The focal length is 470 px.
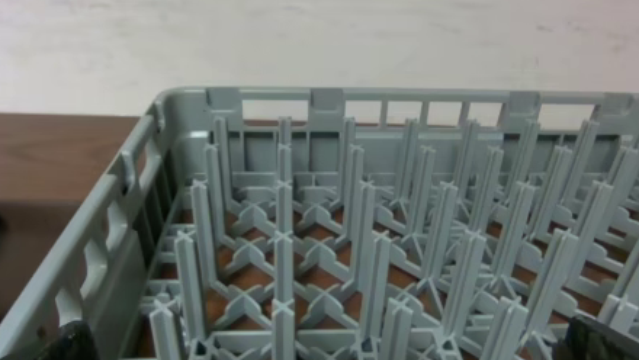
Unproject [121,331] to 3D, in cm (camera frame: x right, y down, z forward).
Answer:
(-11.8, 9.1, 27.8)

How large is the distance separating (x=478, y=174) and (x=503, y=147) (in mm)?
37

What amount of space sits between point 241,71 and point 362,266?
32.9 centimetres

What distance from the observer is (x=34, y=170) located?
0.478m

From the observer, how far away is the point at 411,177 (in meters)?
0.448

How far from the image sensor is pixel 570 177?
1.460 ft

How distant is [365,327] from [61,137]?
439 mm

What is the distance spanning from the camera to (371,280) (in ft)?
0.885

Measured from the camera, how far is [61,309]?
23.2 centimetres

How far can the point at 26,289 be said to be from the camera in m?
0.199

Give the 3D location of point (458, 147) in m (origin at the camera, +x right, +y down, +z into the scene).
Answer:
(0.134, -0.031, 0.455)

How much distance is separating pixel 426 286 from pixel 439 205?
0.063m

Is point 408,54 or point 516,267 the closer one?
point 516,267

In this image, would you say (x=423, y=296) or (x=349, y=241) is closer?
(x=423, y=296)

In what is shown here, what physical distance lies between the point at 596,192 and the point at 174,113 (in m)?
0.332

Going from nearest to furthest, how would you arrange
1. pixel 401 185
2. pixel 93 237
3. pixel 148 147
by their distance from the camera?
pixel 93 237
pixel 148 147
pixel 401 185

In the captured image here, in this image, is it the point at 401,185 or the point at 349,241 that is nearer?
the point at 349,241

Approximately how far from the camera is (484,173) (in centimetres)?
42.2

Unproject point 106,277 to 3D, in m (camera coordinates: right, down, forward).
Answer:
(-0.121, 0.056, 0.266)

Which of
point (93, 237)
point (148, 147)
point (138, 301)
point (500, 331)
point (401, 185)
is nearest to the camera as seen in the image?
point (500, 331)

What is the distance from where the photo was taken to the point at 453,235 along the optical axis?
1.256 ft

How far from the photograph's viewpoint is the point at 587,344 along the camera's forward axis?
0.081m

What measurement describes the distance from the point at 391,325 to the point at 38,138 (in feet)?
1.626
